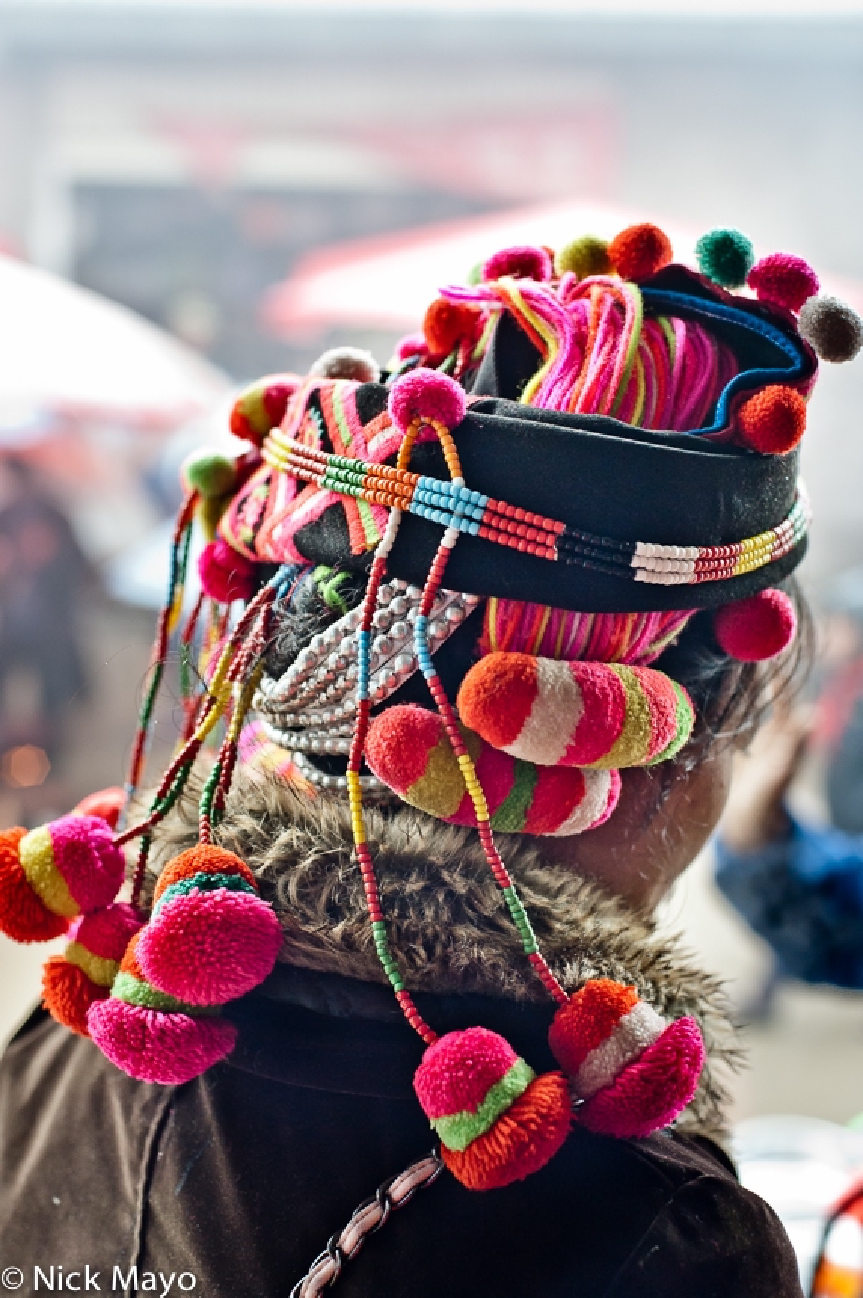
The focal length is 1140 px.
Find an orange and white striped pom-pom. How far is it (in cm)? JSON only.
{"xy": [577, 710], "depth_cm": 44.3}
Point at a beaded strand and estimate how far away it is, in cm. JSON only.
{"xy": [450, 731], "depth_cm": 45.9}
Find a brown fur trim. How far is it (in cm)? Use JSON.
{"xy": [448, 910], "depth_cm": 47.8}
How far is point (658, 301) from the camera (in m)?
0.518
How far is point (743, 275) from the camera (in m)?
0.529
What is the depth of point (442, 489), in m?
0.461
